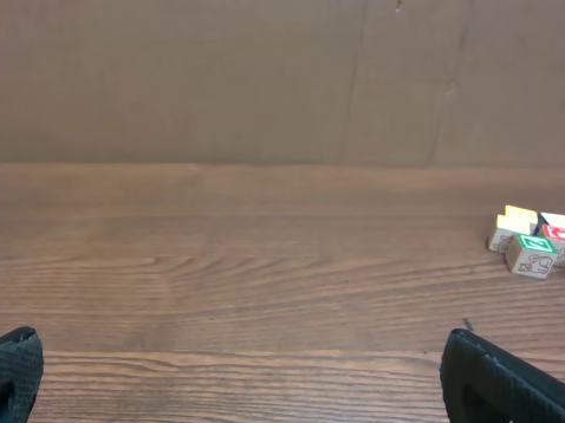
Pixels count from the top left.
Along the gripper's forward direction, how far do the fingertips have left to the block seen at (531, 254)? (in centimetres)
The block seen at (531, 254) is 24.5 centimetres ahead.
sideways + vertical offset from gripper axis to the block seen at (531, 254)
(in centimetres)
You'd move 28.7 centimetres right and 12.6 centimetres down.
